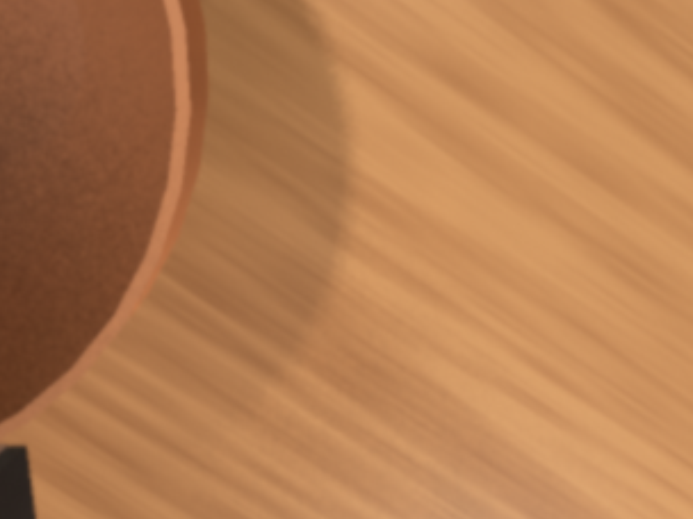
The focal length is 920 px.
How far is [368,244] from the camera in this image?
0.290 meters

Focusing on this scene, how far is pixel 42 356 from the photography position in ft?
0.851

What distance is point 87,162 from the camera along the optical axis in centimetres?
29.0

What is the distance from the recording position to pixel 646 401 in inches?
11.37

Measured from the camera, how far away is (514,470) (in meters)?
0.304
